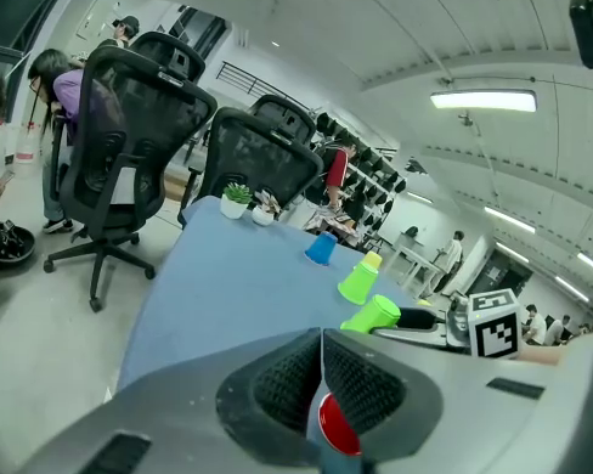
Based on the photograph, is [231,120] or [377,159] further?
[377,159]

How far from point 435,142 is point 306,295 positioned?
407.4cm

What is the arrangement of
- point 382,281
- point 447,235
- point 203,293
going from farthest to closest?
point 447,235 → point 382,281 → point 203,293

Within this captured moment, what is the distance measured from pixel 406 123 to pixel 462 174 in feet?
5.320

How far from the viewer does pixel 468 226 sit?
3.573 meters

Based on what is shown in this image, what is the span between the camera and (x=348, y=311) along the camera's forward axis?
0.330 meters

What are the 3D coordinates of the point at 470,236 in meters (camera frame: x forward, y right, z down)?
(3.497, 4.402, -0.032)

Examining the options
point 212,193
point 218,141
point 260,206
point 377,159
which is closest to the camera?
point 260,206

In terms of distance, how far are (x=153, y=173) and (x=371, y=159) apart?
280.6 cm

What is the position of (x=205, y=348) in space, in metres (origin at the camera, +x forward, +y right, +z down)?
(0.154, -0.089, 0.106)

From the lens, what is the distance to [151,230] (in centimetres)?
141.9

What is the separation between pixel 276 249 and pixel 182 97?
0.638m

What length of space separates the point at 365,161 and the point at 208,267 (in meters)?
2.886

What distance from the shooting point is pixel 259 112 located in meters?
0.697

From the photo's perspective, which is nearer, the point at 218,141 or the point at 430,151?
the point at 218,141

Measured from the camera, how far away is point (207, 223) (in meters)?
0.383

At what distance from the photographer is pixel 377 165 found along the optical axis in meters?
2.668

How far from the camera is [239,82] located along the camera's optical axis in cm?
511.2

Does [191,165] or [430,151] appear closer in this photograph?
[191,165]

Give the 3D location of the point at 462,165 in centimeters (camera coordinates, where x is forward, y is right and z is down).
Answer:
(258.3, 312.8, -139.8)

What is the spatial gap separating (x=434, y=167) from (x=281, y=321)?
4754 millimetres

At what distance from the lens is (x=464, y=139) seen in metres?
2.063

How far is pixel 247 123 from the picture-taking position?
64.4 centimetres
